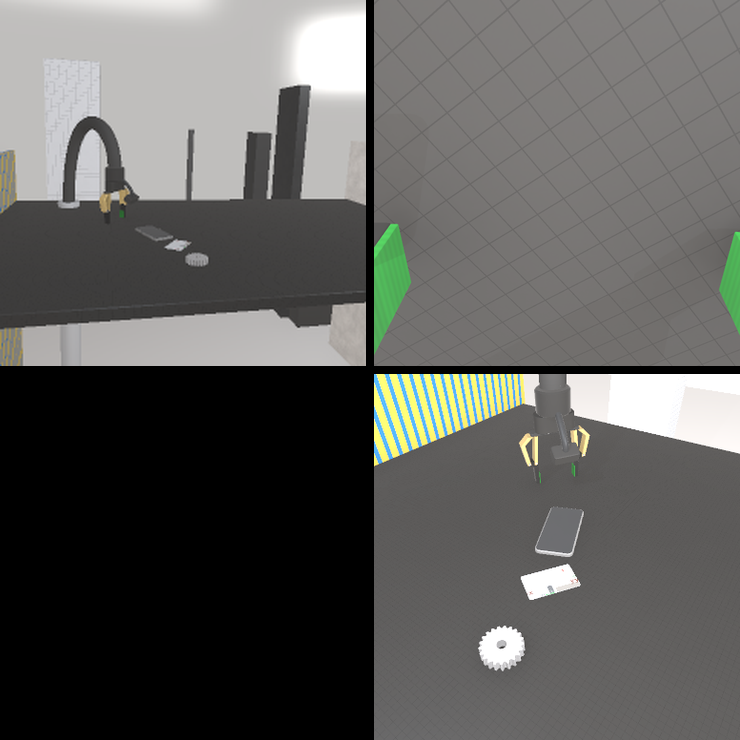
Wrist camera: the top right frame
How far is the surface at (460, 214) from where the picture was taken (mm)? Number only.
104
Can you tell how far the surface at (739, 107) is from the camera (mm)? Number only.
86
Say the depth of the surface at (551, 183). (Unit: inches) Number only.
3.9
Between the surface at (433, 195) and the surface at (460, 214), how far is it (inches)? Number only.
0.3
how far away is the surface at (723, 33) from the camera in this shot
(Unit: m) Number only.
0.079
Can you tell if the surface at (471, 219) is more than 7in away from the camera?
No
